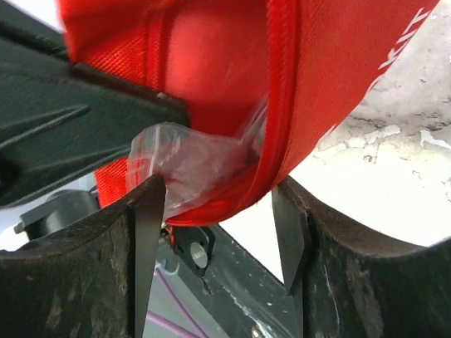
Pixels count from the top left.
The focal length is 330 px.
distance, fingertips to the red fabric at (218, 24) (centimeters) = 7.0
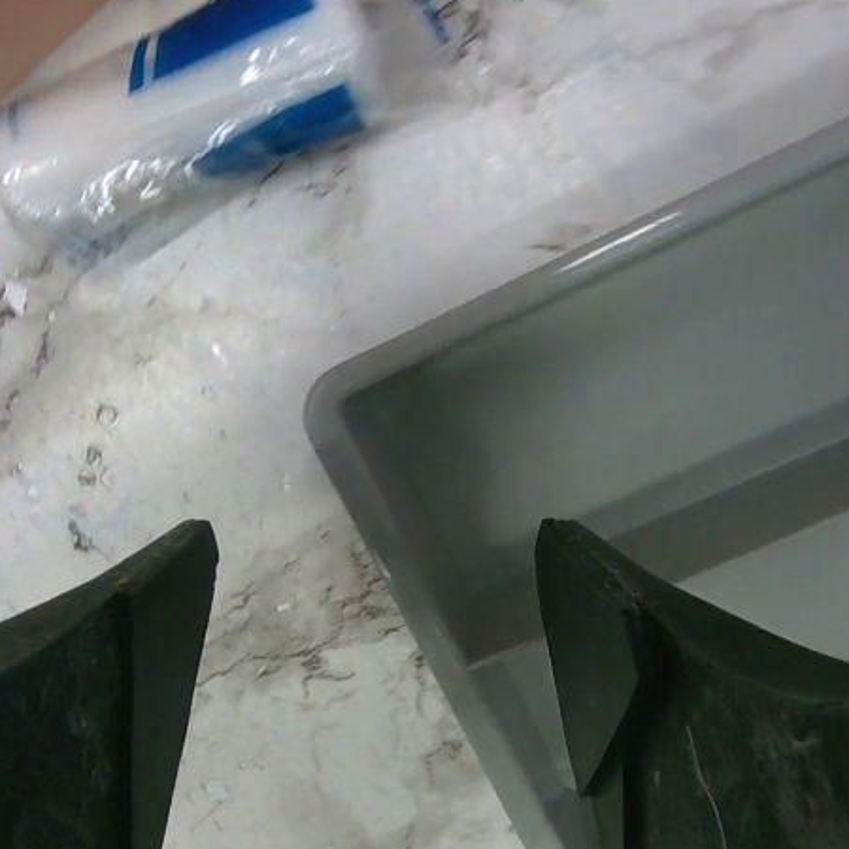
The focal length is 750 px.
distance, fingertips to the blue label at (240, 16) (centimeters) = 10.4
